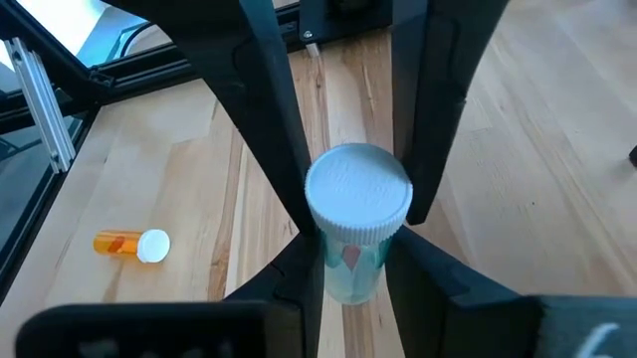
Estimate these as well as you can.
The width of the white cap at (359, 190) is 2.6 centimetres.
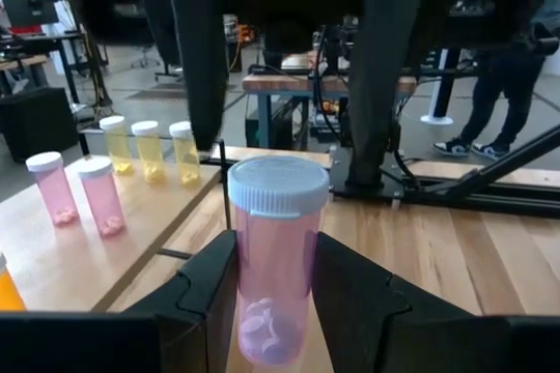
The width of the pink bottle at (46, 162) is 2.2 centimetres.
